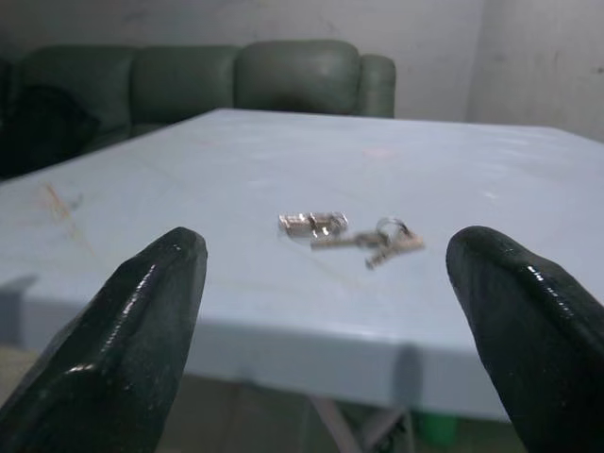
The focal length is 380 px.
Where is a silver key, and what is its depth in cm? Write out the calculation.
Location: (372, 240)
Endpoints: (313, 240), (389, 239)
Size in pixels = sqrt((389 - 313)^2 + (240 - 239)^2) = 76 px
Actual size: about 5.2 cm
Distance = focal length * actual size / size in pixels = 380 * 5.2 / 76 = 26.0 cm
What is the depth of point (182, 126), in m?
0.711
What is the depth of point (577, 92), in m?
0.878
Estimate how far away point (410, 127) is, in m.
0.719
